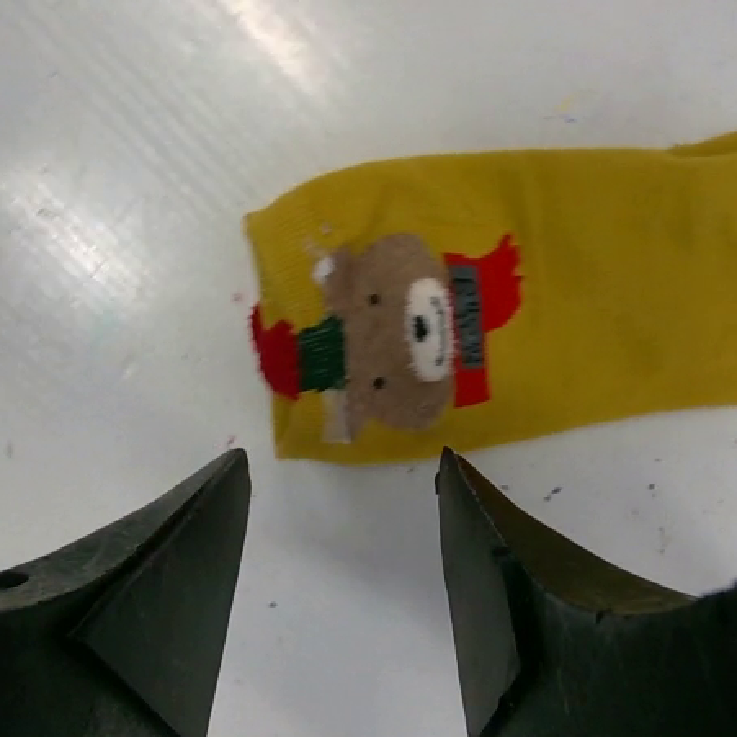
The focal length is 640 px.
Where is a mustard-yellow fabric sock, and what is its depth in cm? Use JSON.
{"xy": [476, 301], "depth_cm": 17.8}
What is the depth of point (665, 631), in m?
0.041
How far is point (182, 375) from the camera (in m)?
0.186
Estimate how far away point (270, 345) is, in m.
0.171
